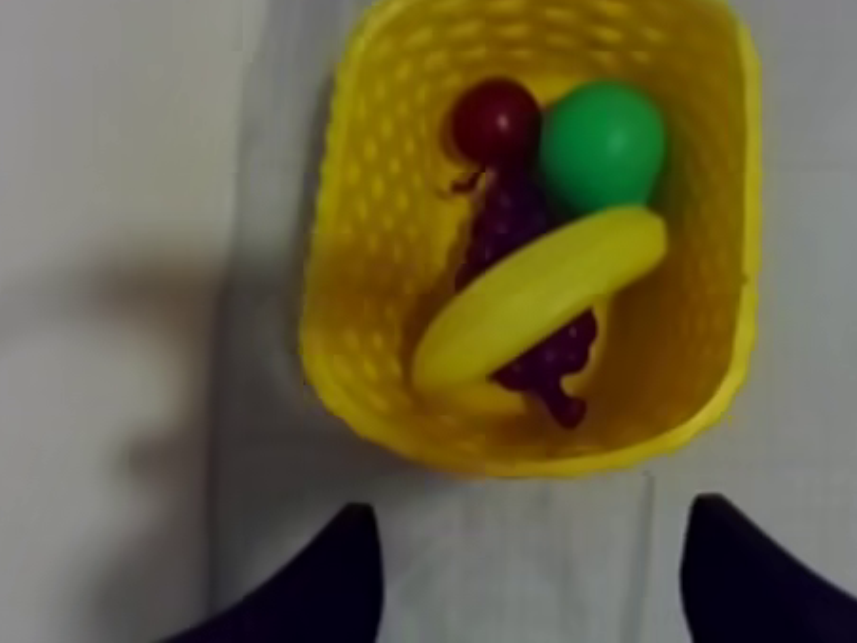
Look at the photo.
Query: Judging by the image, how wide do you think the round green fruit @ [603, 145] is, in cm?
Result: 6 centimeters.
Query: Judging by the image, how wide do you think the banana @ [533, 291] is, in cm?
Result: 4 centimeters.
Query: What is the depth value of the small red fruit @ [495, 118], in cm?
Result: 35 centimeters.
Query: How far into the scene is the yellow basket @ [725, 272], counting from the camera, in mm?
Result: 294 millimeters.
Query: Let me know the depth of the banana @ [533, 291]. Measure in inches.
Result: 12 inches.
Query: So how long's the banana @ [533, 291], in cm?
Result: 13 centimeters.
